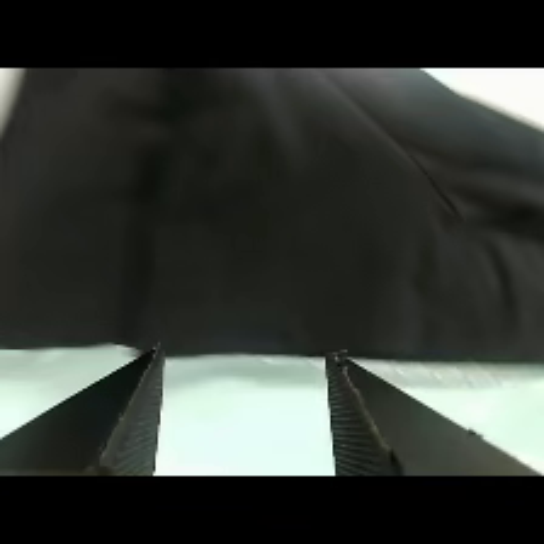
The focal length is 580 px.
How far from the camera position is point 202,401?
0.953 ft

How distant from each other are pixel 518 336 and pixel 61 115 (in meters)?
0.330

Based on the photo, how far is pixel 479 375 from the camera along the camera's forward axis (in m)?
0.401

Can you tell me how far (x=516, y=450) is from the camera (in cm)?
42.7

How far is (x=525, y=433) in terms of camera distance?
0.432 m

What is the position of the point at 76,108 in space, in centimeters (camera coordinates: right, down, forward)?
(-7.5, -7.4, 24.8)

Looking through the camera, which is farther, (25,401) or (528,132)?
(528,132)

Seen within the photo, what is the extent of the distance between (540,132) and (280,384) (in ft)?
0.872

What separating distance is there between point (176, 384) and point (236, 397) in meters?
0.035

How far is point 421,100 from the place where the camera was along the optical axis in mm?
357

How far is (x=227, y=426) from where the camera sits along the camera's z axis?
0.298 metres

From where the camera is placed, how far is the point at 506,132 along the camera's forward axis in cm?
39.5

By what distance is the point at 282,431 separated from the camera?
31.7 cm

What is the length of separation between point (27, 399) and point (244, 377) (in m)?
0.106

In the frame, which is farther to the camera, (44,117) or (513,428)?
(513,428)

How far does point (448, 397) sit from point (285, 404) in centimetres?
13.1

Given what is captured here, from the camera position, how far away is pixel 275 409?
0.314 m

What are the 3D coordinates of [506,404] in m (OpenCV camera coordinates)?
(0.181, 0.088, 0.418)

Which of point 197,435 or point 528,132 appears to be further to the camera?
point 528,132

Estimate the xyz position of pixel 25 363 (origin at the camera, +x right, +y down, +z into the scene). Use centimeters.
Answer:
(-9.5, 3.4, 24.3)

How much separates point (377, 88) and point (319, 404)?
18.5 centimetres
